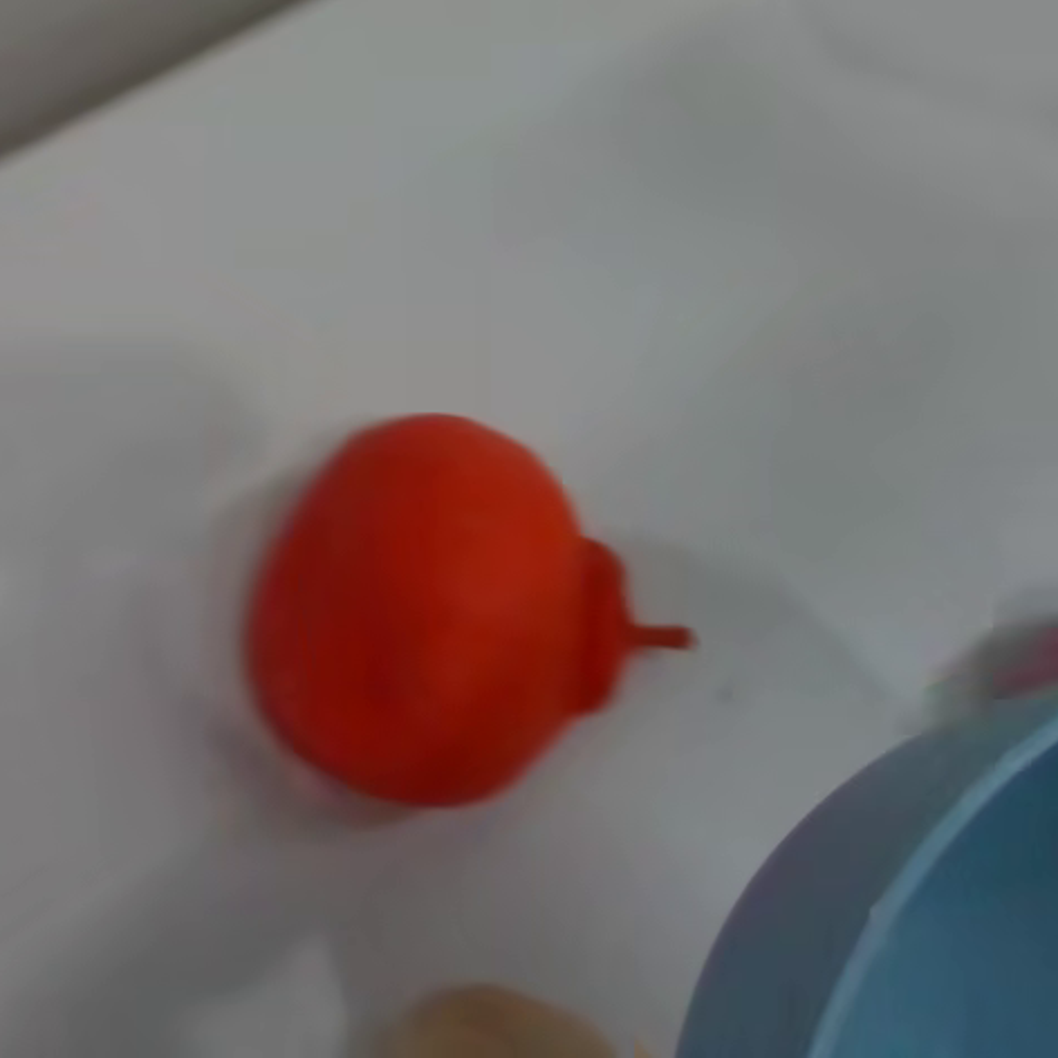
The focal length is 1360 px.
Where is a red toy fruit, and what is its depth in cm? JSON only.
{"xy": [440, 619], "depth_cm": 26.6}
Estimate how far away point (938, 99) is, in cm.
39.5
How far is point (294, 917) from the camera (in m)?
0.301
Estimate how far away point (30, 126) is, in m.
0.386
